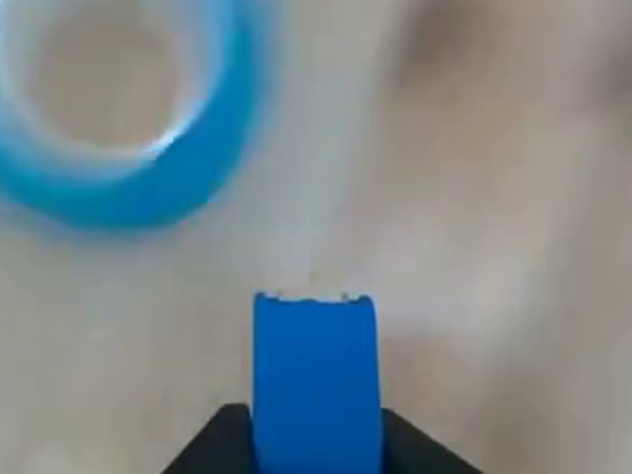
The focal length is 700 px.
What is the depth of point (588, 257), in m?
0.15
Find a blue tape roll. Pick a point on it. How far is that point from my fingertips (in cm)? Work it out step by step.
Where the fingertips would meet: at (310, 437), depth ≈ 10.9 cm
Blue tape roll: at (319, 413), depth ≈ 8.7 cm
Ahead = object depth - fingertip depth = 8.7 - 10.9 = -2.2 cm
Right of the fingertips ≈ -0.1 cm
Down from the fingertips ≈ -0.7 cm
Total distance = √(ahead² + right² + down²) = √((-2.2)² + (-0.1)² + (-0.7)²) = 2.3 cm
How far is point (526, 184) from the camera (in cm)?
15.4
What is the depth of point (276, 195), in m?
0.15
